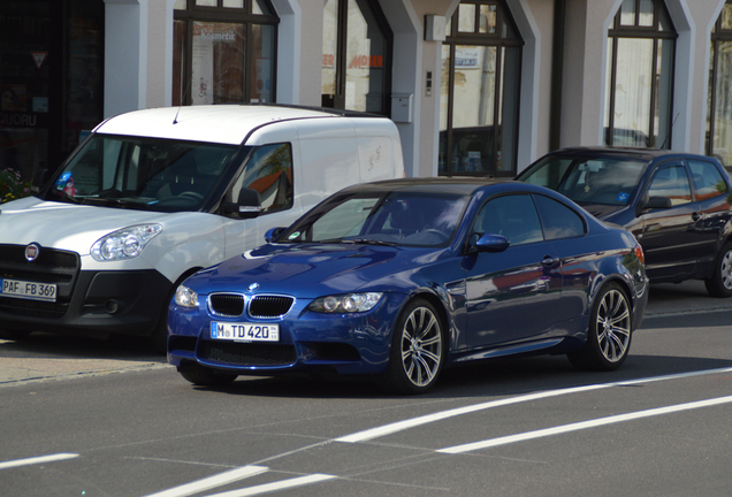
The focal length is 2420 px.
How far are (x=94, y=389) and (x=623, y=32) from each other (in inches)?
1253

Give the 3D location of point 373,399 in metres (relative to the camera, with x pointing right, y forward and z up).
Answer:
(0.05, 15.41, -0.96)

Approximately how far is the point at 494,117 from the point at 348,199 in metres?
26.5

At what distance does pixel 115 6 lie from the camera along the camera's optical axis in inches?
1176

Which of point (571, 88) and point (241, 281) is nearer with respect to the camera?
point (241, 281)

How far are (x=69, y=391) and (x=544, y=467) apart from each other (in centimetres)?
497

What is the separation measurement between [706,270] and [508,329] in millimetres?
12639

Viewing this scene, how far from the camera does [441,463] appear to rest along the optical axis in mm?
12102

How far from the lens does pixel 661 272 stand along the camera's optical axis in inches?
1082

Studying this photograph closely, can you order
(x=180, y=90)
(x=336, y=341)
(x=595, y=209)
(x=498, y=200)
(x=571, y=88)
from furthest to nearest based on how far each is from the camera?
(x=571, y=88) > (x=180, y=90) > (x=595, y=209) > (x=498, y=200) > (x=336, y=341)

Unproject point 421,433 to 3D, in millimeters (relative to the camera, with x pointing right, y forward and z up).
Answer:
(309, 13414, -1022)

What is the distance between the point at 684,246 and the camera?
28.0 meters

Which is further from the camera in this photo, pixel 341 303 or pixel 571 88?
pixel 571 88

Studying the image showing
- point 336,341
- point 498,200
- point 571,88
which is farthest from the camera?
point 571,88

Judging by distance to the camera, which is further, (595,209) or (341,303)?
(595,209)

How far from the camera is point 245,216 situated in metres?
20.4

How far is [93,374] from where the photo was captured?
17.6 m

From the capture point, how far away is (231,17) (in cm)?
3403

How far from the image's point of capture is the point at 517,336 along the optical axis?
17.1m

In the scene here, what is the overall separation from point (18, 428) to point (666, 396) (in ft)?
15.8

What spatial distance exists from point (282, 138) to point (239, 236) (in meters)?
1.56

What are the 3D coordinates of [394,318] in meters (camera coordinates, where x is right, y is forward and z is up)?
(0.18, 15.09, -0.43)

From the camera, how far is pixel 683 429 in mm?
14172
